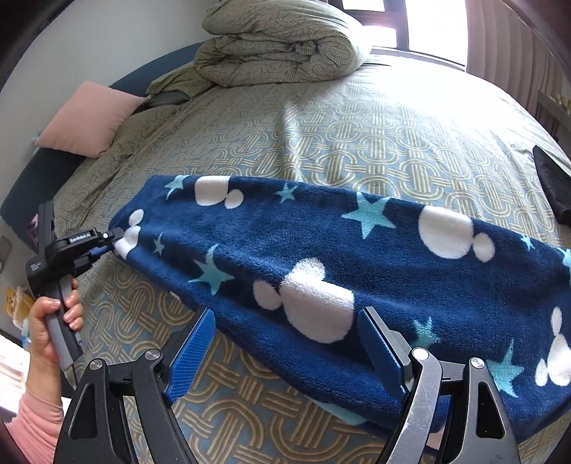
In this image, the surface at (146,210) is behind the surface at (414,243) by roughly 10.9 centimetres.
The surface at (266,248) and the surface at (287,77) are 65.6 centimetres apart.
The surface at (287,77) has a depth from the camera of 55.1 centimetres.
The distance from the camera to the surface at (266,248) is 20.7 centimetres.
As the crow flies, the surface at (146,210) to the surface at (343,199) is 27.9 centimetres.
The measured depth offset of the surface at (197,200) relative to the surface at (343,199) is 6.2 centimetres.
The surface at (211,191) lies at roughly 26.9 centimetres from the camera.
